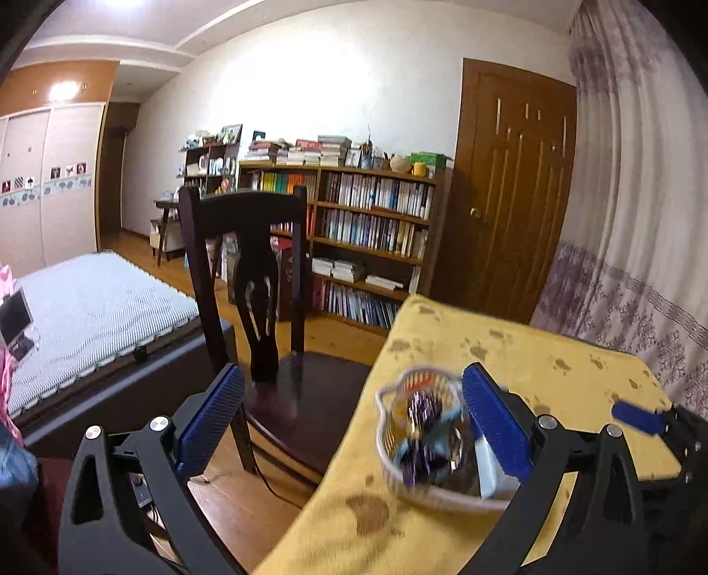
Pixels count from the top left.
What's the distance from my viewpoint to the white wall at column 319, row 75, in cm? 175.0 cm, roughly.
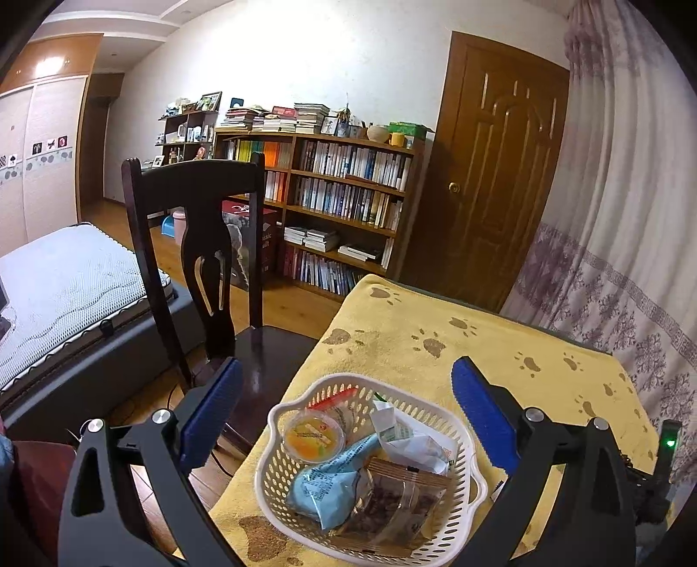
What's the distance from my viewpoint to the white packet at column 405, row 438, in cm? 18.7 cm, roughly.
